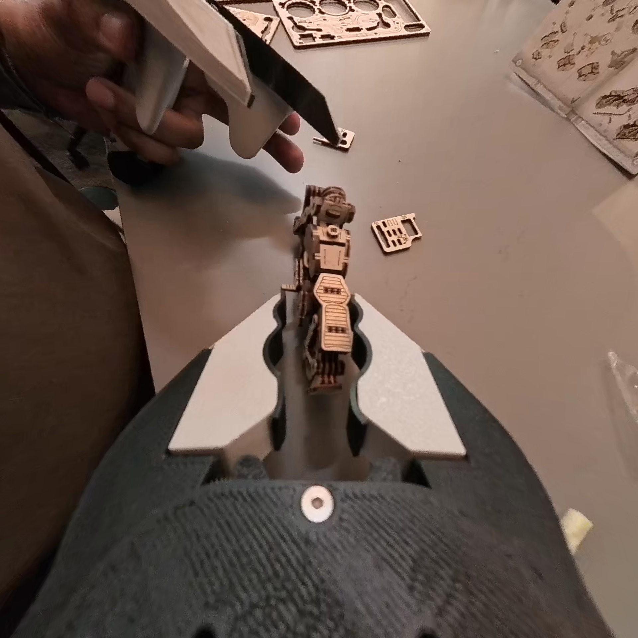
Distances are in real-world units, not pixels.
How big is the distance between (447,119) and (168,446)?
0.341m

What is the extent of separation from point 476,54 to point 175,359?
0.448 metres

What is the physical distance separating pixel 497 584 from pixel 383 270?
17.2 centimetres

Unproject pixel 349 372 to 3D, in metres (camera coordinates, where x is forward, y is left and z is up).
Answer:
(0.166, -0.019, -0.033)

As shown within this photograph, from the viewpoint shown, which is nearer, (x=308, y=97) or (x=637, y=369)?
(x=308, y=97)

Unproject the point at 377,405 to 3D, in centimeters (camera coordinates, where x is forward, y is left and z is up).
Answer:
(7.4, -1.6, -2.4)

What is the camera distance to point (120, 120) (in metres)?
0.161

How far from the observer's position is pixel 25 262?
0.404 feet

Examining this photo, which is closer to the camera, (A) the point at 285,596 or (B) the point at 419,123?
(A) the point at 285,596

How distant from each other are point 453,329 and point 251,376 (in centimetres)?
15.0

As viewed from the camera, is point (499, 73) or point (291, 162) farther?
point (499, 73)

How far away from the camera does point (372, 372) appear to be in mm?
84

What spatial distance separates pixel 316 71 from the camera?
0.274 meters

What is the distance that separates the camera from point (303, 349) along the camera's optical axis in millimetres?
151

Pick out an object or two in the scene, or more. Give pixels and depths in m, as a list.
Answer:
- instruction booklet (586, 69): 0.255 m
- grey table (483, 207): 0.224 m
- small wooden model (329, 310): 0.125 m

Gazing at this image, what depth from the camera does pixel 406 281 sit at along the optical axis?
0.630ft

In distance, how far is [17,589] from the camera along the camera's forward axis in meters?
0.103

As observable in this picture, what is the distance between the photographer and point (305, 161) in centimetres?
22.7
